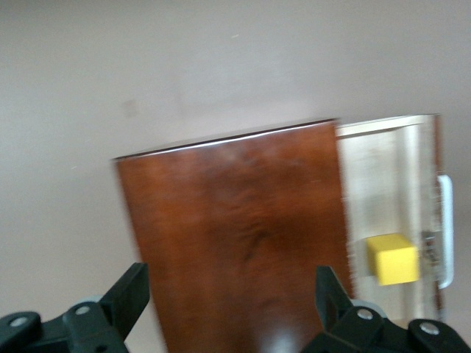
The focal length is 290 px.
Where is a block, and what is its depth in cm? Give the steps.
Position in the image: (393, 257)
Edges: (390, 234), (396, 283)
Apparent span = √((396 − 390)² + (283 − 234)²) = 49 px
Real span ≈ 6.7 cm
Depth = focal length × real span ÷ apparent span = 290 × 6.7 ÷ 49 = 39.7 cm
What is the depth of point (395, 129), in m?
0.372
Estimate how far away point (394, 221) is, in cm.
40.6
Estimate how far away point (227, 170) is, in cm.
31.9
